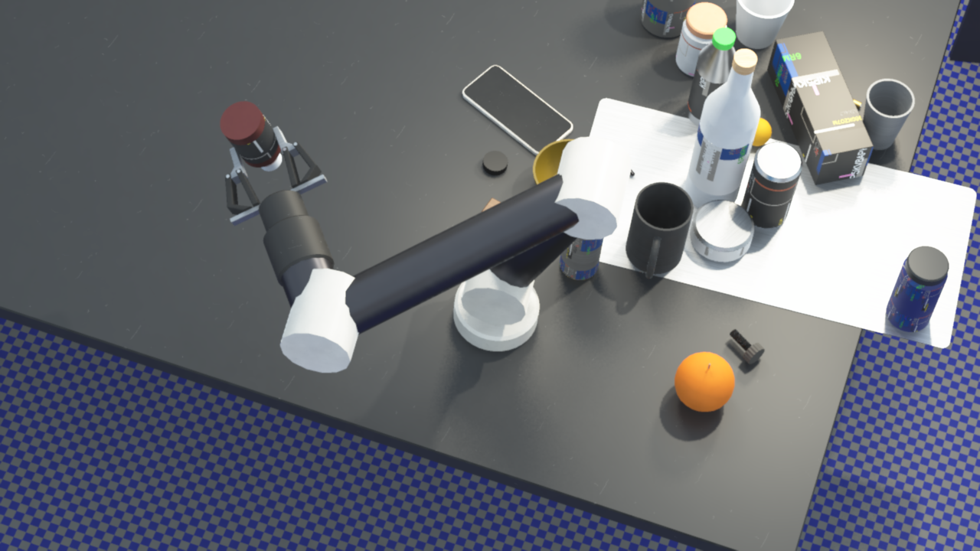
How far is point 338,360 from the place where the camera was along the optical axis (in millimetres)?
3020

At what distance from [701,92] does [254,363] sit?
73.5 centimetres

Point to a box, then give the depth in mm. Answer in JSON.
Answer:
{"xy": [819, 108], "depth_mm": 3527}

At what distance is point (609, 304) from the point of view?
11.207 feet

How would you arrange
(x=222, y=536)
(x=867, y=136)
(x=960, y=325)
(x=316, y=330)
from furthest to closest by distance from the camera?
1. (x=960, y=325)
2. (x=222, y=536)
3. (x=867, y=136)
4. (x=316, y=330)

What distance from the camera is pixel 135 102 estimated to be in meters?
3.54

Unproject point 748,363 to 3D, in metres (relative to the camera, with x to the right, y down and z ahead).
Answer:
(0.344, 0.117, 3.371)

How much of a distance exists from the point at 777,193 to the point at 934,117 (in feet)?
3.63

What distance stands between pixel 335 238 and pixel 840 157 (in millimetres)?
705

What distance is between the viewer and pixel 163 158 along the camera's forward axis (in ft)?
11.45

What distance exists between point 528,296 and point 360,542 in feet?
2.57

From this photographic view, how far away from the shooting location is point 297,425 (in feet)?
13.20

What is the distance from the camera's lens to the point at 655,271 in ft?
11.29

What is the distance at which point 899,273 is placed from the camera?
3.36m

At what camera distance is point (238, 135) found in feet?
10.22

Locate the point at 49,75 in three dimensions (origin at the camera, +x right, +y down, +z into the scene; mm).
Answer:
(-618, -281, 3553)

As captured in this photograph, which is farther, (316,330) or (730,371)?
(730,371)

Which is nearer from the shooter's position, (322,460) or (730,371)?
(730,371)

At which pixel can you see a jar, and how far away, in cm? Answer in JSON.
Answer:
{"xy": [917, 288], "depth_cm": 333.1}
